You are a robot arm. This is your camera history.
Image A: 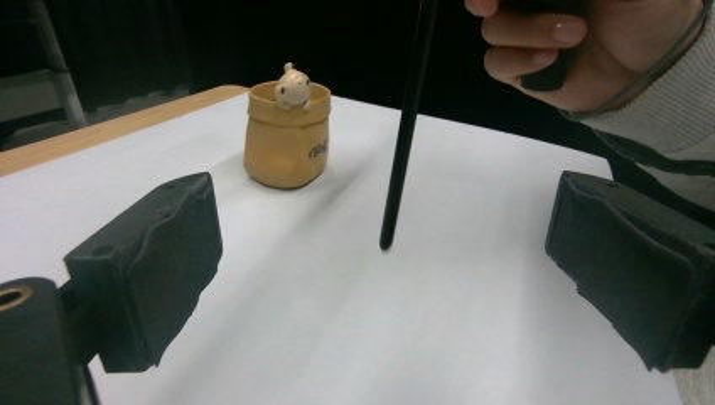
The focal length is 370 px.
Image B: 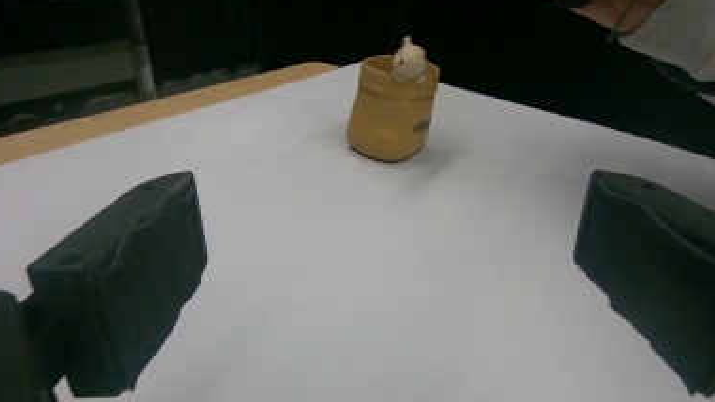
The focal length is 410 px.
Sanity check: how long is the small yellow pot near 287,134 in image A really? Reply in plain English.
About 4.1 inches, I think.
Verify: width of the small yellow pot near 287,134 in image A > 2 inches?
Yes.
